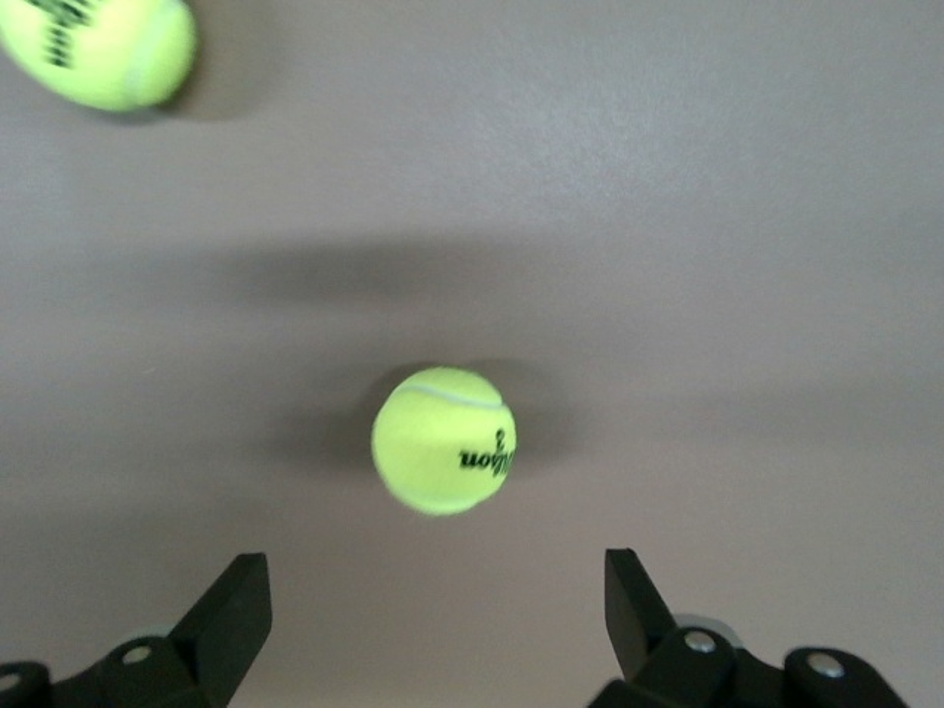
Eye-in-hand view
the tennis ball at x=444, y=441 real width: 66mm
